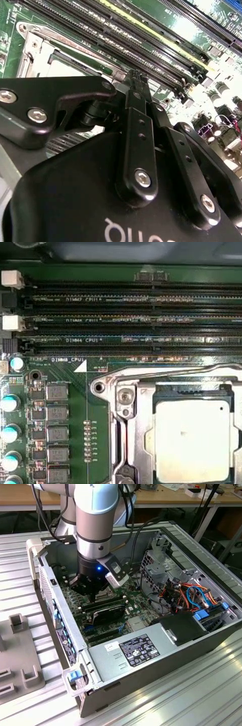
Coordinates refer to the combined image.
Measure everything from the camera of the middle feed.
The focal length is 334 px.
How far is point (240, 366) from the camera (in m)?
0.176
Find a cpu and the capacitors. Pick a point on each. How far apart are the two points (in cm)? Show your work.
Cpu: pixel (191, 443), depth ≈ 17.0 cm
Capacitors: pixel (9, 434), depth ≈ 16.3 cm
Difference in the image plane ≈ 9.1 cm
Depth difference = 17.0 - 16.3 = 0.7 cm
Distance = √(difference in the image plane² + depth difference²) = √(9.1² + 0.7²) = 9.1 cm
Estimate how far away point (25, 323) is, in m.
0.158
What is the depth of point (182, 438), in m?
0.170
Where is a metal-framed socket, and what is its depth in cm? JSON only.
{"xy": [126, 444], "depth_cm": 17.1}
